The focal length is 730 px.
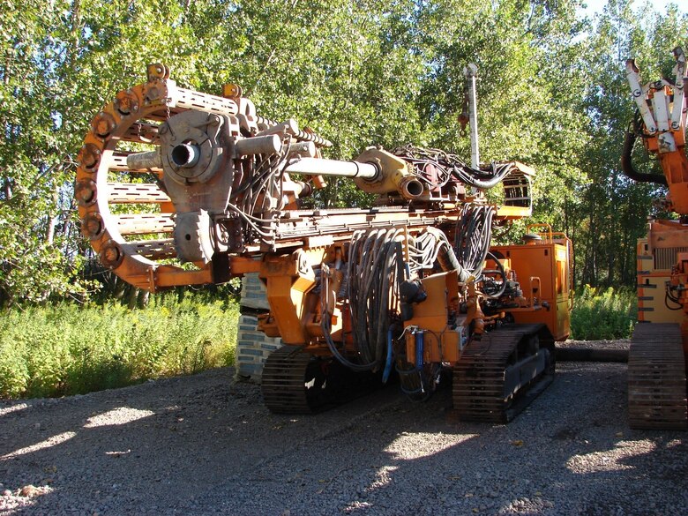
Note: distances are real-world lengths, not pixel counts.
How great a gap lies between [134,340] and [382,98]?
10.6 m

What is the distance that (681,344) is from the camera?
7730mm

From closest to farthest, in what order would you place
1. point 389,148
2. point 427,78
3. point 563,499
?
point 563,499
point 389,148
point 427,78

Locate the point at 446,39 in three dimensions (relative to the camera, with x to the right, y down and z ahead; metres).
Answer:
(3.24, -6.90, 23.05)

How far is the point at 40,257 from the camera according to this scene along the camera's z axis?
37.9ft

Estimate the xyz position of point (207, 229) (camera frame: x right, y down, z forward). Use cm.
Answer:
(-113, -23, 608)

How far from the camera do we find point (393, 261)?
726 centimetres

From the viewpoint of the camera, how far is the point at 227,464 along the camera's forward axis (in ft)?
22.1

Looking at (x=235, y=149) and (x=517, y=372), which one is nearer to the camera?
(x=235, y=149)

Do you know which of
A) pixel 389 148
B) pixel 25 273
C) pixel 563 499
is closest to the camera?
pixel 563 499

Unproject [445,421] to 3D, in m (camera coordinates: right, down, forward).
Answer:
(1.14, 1.83, 8.18)

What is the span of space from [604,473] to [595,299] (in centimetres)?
1387

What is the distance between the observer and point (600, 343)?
14516 mm

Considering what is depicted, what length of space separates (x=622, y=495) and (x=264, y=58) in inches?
566

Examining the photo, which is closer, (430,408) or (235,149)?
(235,149)

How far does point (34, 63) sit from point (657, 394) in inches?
429

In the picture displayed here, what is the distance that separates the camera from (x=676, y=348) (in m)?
7.58

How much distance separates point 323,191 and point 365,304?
447 inches

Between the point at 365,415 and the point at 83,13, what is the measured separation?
8436 millimetres

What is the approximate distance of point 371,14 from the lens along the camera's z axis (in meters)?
23.1

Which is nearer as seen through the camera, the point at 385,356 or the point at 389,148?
the point at 385,356

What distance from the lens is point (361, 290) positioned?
23.6 feet

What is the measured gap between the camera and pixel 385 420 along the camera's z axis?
328 inches
